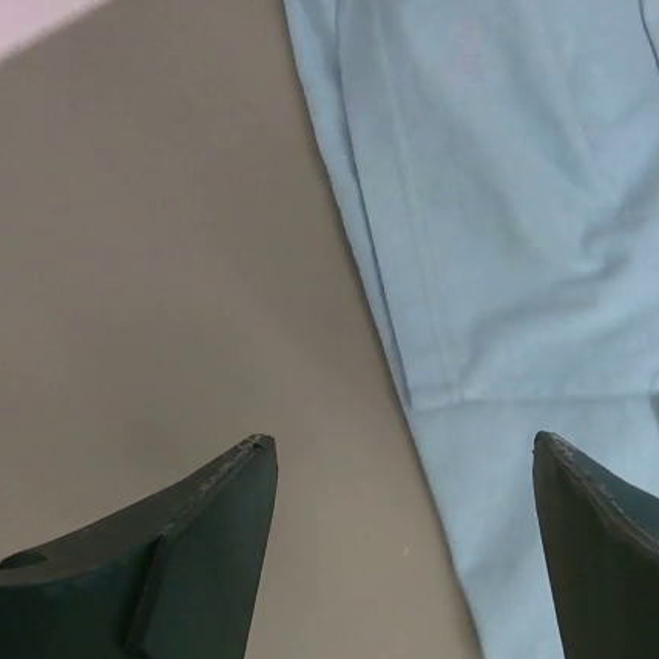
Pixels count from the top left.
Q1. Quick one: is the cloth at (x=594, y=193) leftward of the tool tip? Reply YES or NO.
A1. NO

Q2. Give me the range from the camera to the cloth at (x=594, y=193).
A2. 272 mm

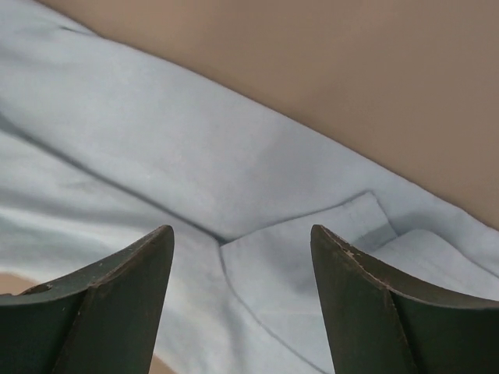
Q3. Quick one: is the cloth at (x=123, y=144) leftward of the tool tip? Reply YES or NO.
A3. YES

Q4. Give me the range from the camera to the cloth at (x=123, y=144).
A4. 238 mm

